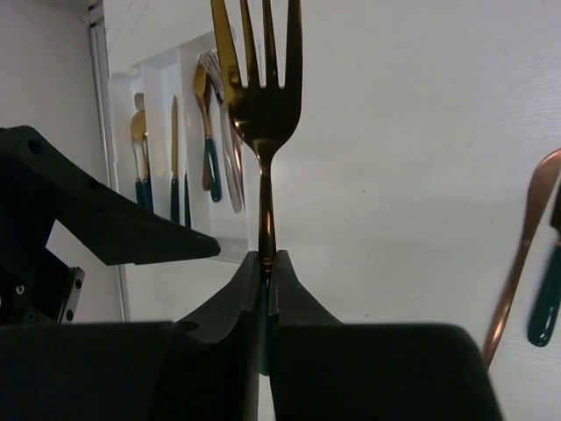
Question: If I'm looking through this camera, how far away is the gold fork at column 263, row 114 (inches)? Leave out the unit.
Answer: 4.5

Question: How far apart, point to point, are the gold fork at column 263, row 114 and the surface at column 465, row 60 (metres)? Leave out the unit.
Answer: 0.243

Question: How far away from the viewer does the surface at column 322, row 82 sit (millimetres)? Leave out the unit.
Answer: 354

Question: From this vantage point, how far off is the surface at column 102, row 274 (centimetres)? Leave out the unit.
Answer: 72.9

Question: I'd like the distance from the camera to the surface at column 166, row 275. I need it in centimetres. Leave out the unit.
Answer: 55.2

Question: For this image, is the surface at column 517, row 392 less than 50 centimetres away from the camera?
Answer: yes

